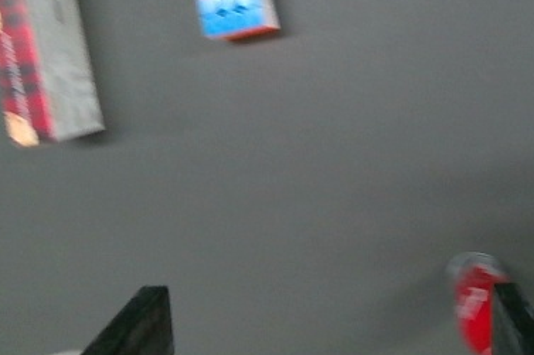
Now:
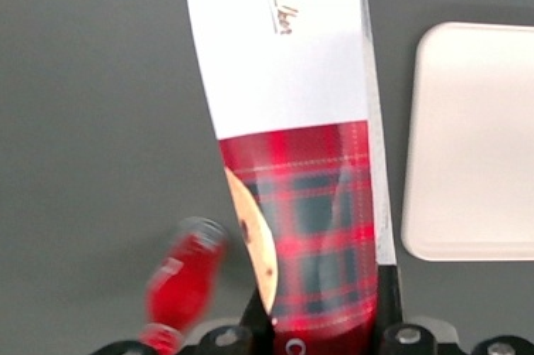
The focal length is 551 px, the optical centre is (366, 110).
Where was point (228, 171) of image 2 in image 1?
moved
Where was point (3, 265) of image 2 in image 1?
[287, 321]
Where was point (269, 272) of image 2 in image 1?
moved
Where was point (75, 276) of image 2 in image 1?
[354, 327]
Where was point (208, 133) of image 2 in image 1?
[472, 161]
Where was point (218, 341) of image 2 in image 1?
on the gripper
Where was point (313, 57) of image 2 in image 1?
out of view
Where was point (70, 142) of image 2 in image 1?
[341, 187]
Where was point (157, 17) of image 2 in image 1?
[413, 53]
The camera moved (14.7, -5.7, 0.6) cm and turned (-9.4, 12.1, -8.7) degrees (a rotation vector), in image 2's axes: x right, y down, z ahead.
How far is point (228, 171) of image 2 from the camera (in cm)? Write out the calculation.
In image 1: it moved, so can't triangulate
Depth ≈ 13.0 cm
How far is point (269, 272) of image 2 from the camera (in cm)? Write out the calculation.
In image 1: it moved, so can't triangulate
Depth ≈ 13.2 cm
